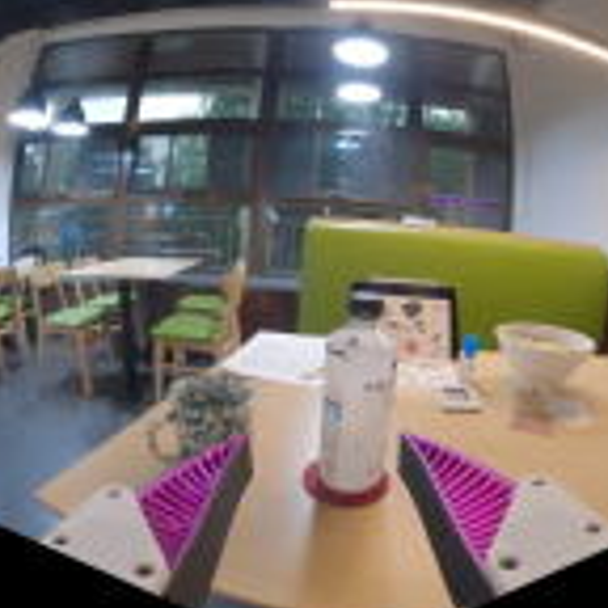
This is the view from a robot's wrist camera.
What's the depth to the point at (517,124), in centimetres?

253.1 cm

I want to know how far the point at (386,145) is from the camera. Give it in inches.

112.4 in

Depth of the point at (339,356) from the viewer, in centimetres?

28.6 cm

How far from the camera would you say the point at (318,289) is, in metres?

1.377 m

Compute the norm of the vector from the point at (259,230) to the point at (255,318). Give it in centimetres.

75.8 cm

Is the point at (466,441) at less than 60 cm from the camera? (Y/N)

Y

